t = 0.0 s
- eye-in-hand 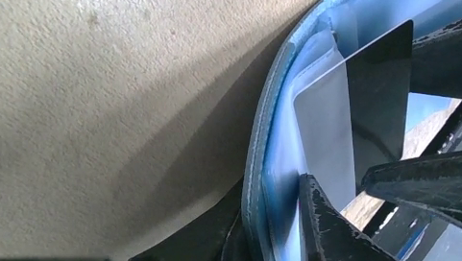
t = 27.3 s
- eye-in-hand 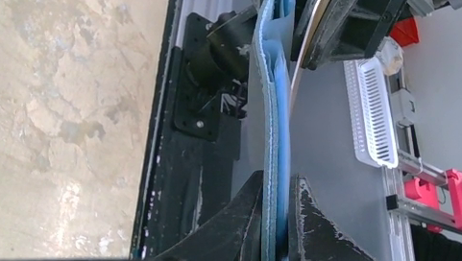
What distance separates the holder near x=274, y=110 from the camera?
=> approx. 4.4 inches
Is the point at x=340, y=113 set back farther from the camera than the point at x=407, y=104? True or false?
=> false
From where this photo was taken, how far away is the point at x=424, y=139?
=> approx. 104.4 inches
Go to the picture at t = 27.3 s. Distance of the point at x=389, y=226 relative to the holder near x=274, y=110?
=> approx. 30.3 inches
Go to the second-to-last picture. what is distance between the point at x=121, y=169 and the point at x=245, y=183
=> approx. 1.4 inches
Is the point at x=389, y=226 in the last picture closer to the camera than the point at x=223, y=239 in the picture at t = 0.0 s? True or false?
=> false
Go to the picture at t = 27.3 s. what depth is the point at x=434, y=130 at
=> approx. 102.9 inches
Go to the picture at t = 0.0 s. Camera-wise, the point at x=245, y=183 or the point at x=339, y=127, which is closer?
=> the point at x=245, y=183
